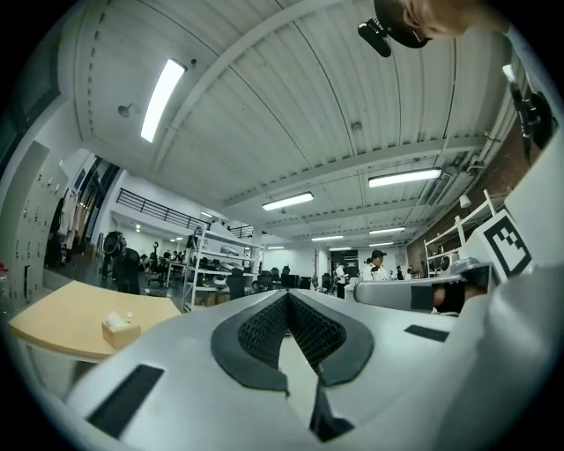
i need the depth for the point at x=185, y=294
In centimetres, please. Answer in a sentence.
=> Along the camera's viewing axis, the point at x=185, y=294 is 226.9 cm out.
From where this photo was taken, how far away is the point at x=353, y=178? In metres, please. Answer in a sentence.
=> In camera coordinates, the point at x=353, y=178 has a depth of 2.248 m.
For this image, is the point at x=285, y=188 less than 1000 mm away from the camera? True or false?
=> False
